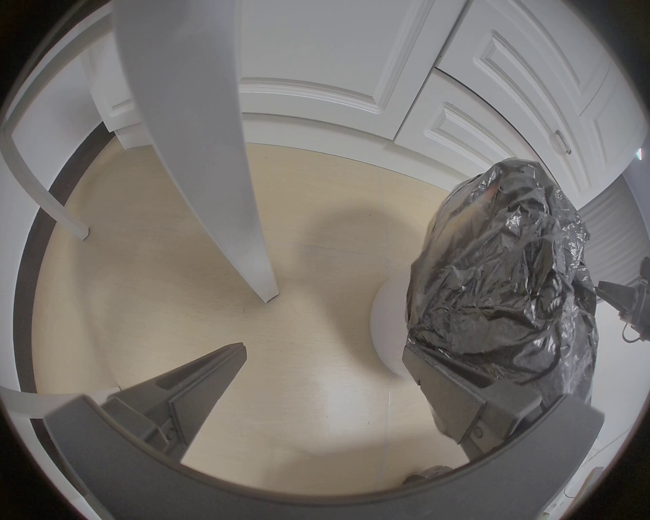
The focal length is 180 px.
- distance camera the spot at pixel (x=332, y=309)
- Approximately 259 millimeters.
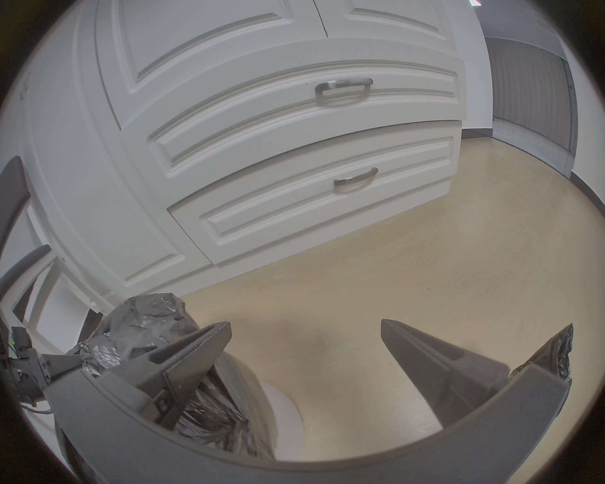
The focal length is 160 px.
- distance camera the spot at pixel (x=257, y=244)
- Approximately 387 millimeters.
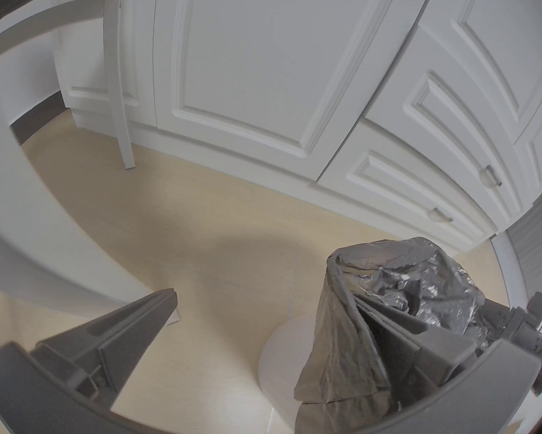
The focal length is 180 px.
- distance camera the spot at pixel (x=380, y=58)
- Approximately 186 millimeters.
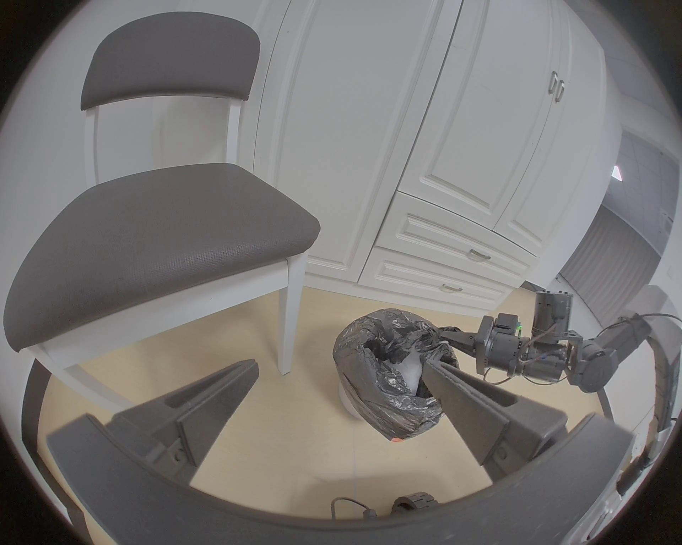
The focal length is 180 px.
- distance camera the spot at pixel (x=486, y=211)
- Approximately 490 millimeters.
